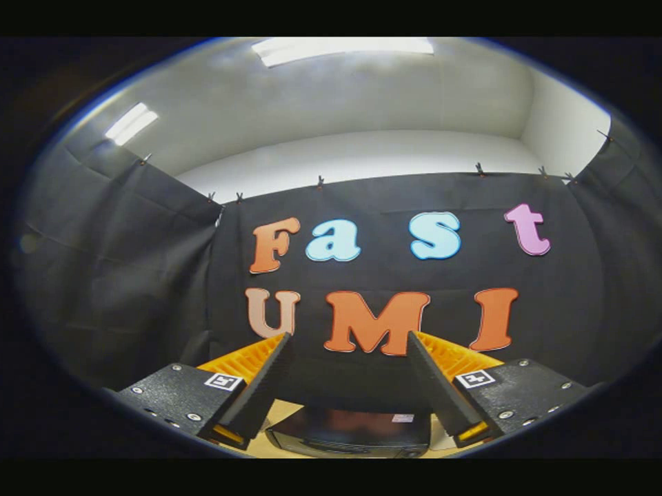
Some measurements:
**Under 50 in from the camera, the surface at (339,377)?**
Yes.

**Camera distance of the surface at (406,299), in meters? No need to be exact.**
0.78 m.

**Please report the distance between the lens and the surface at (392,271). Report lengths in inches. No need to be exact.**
33 in.

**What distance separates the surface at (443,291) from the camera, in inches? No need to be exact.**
29 in.

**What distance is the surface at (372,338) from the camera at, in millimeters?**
769 mm.

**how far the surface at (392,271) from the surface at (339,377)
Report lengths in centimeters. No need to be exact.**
53 cm.

